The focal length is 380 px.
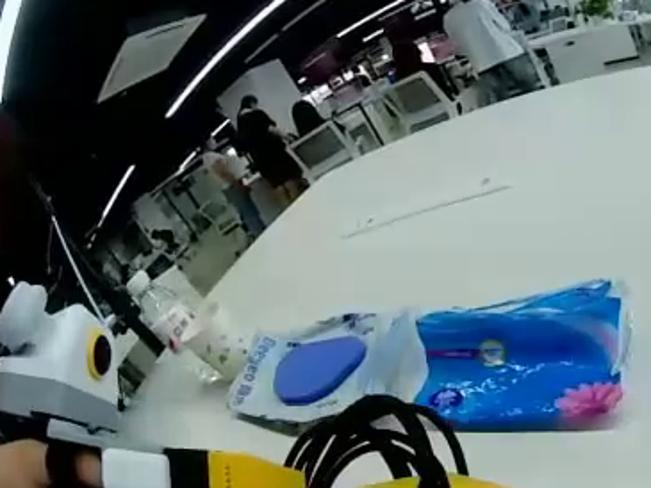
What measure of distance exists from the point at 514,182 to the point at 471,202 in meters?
0.06

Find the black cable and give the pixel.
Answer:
(368, 467)

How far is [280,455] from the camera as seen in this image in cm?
27.7

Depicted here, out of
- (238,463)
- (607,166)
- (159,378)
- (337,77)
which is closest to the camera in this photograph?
(238,463)

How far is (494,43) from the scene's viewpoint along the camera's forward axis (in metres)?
2.22

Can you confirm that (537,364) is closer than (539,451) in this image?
No

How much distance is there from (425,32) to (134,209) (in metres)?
4.93

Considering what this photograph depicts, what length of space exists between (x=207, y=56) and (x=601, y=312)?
5374 millimetres

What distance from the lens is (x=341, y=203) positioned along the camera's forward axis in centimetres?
82.3

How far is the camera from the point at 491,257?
32.8 cm

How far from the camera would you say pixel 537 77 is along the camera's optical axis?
2.36 meters

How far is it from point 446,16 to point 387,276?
2638 millimetres

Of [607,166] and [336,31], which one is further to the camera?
[336,31]

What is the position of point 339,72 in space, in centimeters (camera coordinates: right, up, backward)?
(4.4, 173.0, -351.0)

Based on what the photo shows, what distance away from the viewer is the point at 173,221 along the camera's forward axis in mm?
5836

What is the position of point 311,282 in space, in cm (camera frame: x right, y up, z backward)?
(-2.1, -5.4, -54.2)

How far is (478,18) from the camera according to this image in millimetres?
2167

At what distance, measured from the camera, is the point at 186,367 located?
60.3 centimetres
